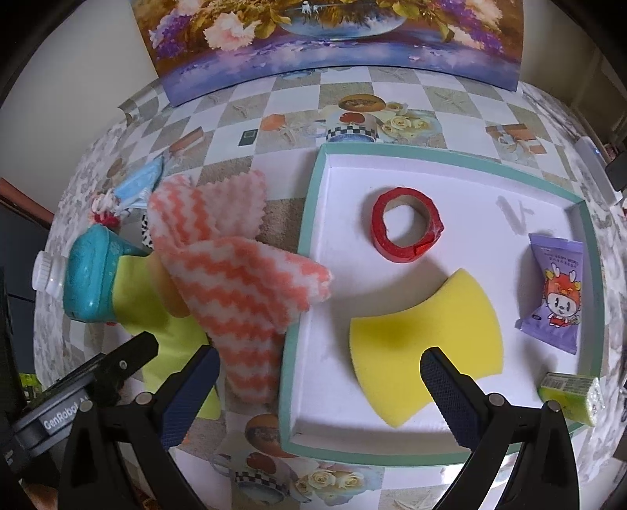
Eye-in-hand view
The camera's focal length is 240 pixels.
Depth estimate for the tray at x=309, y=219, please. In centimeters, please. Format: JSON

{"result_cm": 16.5}

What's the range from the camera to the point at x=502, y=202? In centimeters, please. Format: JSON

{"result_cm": 16.8}

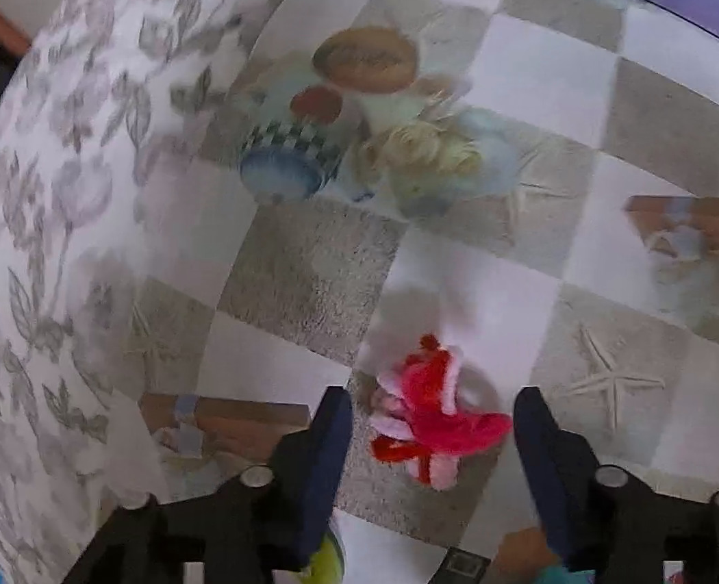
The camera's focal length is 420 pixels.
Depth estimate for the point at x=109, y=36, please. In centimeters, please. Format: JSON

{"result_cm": 23.2}

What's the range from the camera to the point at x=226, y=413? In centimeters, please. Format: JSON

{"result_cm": 17.6}

